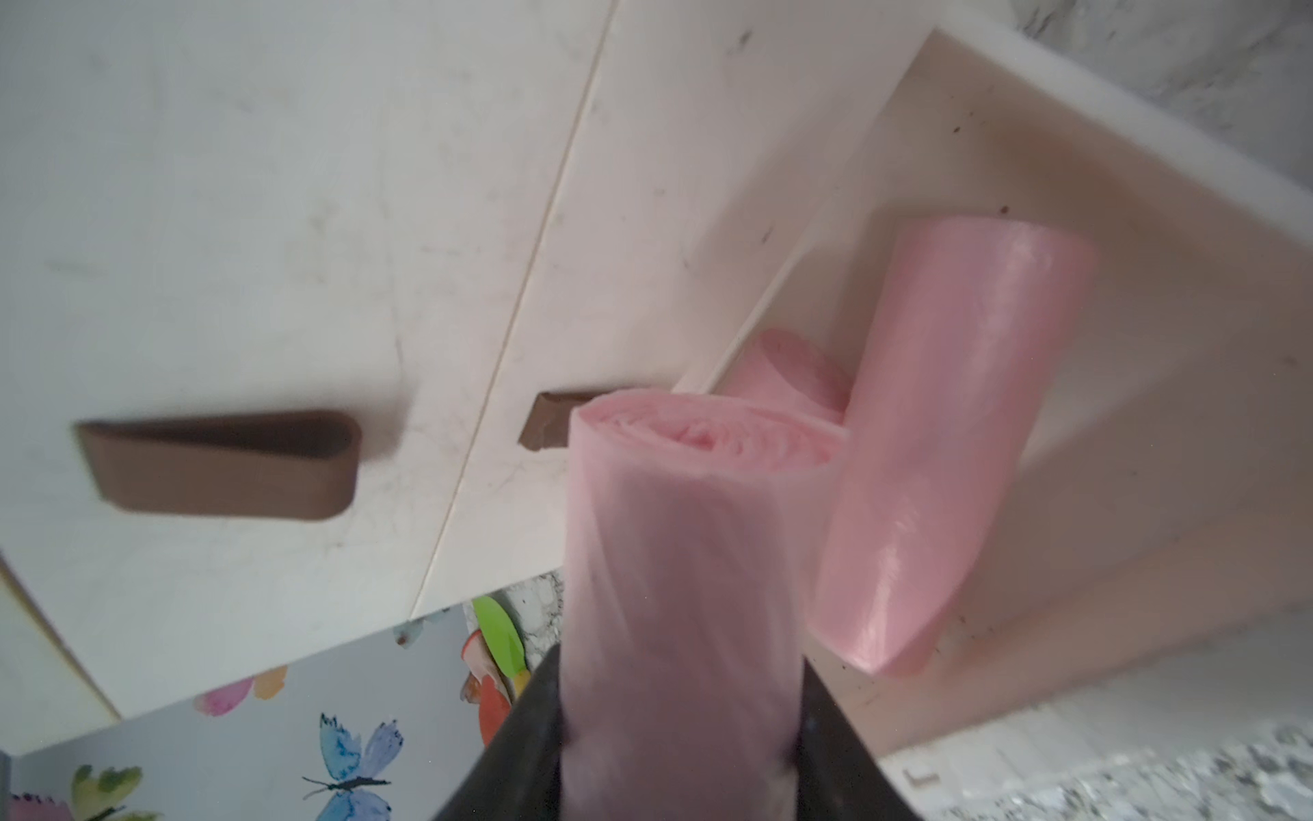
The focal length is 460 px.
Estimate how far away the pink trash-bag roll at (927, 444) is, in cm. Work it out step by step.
True size ≈ 13.0 cm
Edge pixels: (849, 663), (1008, 220)
Size in the image = √((1008 − 849)² + (663 − 220)²) = 471 px
Depth = focal length × true size / size in the image = 460 × 13.0 / 471 = 12.7 cm
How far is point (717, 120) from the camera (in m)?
0.09
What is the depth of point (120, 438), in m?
0.07
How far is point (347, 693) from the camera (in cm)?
55.4
